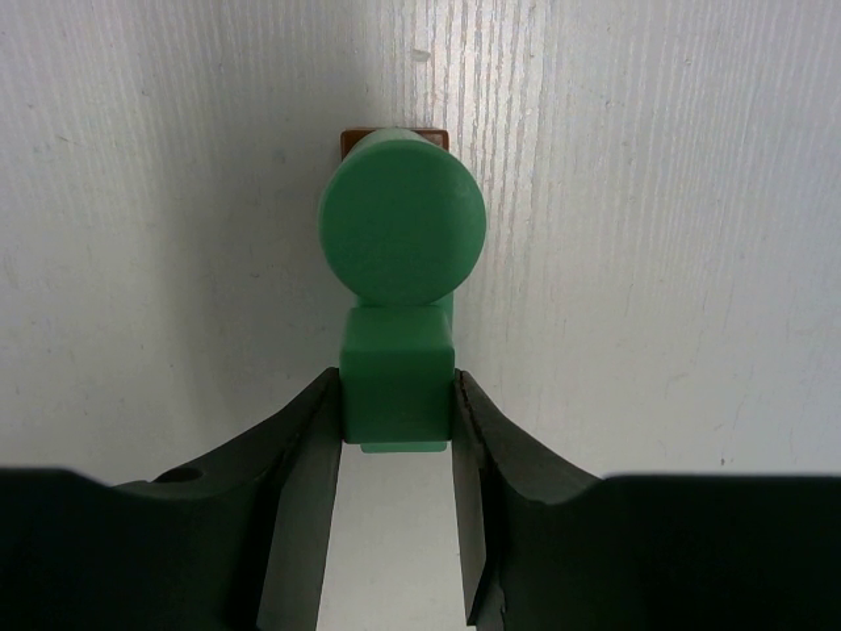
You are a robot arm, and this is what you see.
Query: Looking at this frame, how far are the fingertips from the small green cube? Round it.
Result: 1 inch
